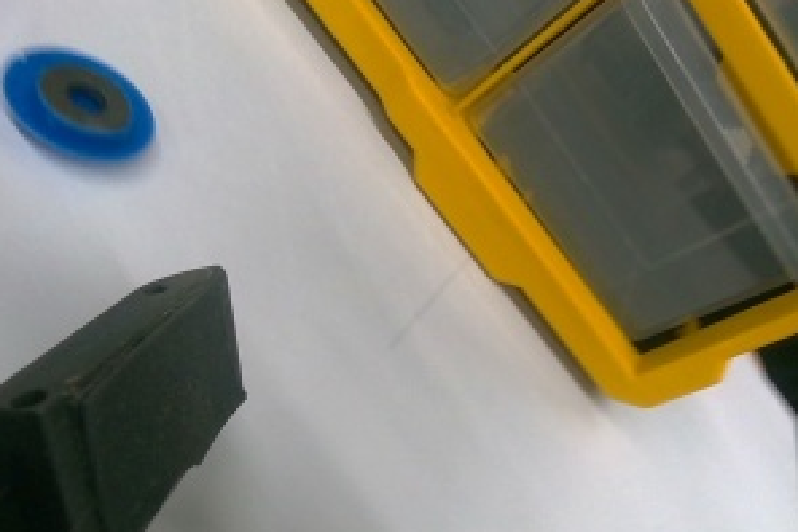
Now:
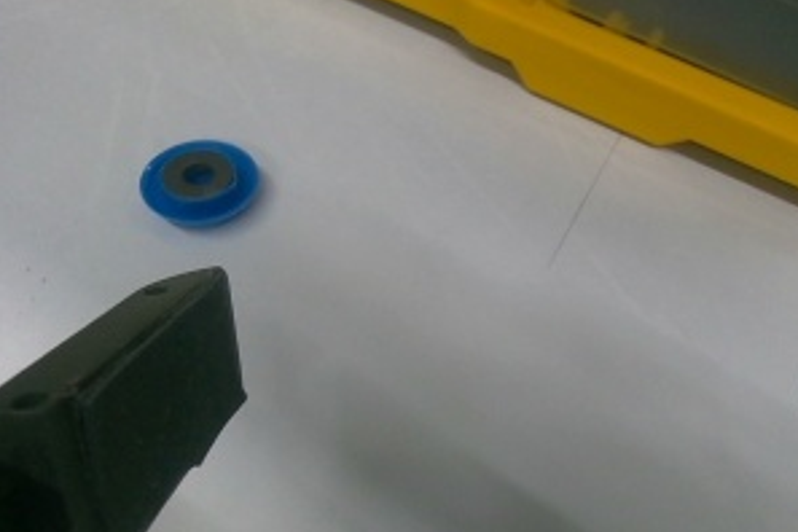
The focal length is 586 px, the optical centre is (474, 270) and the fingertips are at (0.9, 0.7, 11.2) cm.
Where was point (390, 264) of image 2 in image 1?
[254, 289]
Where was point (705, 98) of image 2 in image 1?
[546, 261]
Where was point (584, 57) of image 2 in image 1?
[475, 182]
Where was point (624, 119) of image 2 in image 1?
[480, 246]
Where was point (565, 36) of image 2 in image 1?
[469, 156]
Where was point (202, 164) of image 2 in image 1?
[94, 90]
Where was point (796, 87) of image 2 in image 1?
[604, 284]
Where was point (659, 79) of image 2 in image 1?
[522, 229]
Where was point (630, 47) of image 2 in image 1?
[509, 191]
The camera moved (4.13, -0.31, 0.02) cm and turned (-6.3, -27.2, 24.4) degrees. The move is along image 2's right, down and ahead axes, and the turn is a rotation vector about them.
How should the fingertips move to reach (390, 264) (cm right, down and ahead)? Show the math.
In image 1: (254, 289)
Lens distortion: small
Without the rotation = (254, 289) rotated by (6.3, 27.2, -24.4) degrees = (547, 253)
Shift in x = 547 - 390 = 157 px
Pixels from centre = 547 - 474 = 73 px
Depth = (focal length * move right - pixels from centre * move ahead) / shift = (586 * 4.13 - 73 * 0.02) / 157 = (2420.18 - 1.46) / 157 = 2418.72 / 157 = 15.4 cm
Right of the camera = (x - centre x) * depth / focal length = (390 - 474) * 15.4 / 586 = -2.2 cm
Down from the camera = (y - centre y) * depth / focal length = (264 - 270) * 15.4 / 586 = -0.2 cm
Offset = (right, down, depth) - fingertips = (-2.2, -0.2, 15.4) - (0.9, 0.7, 11.2) = (-3.1, -0.9, 4.2) cm
Would closing now pinch that exact spot? no
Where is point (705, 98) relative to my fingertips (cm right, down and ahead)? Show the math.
In image 1: (546, 261)
Lens distortion: small
Without the rotation = (546, 261) rotated by (6.3, 27.2, -24.4) degrees = (836, 86)
Shift in x = 836 - 705 = 131 px
Pixels from centre = 836 - 474 = 362 px
Depth = (focal length * move right - pixels from centre * move ahead) / shift = (586 * 4.13 - 362 * 0.02) / 131 = (2420.18 - 7.24) / 131 = 2412.94 / 131 = 18.4 cm
Right of the camera = (x - centre x) * depth / focal length = (705 - 474) * 18.4 / 586 = 7.3 cm
Down from the camera = (y - centre y) * depth / focal length = (98 - 270) * 18.4 / 586 = -5.4 cm
Offset = (right, down, depth) - fingertips = (7.3, -5.4, 18.4) - (0.9, 0.7, 11.2) = (6.4, -6.1, 7.2) cm
Would closing now pinch that exact spot? no
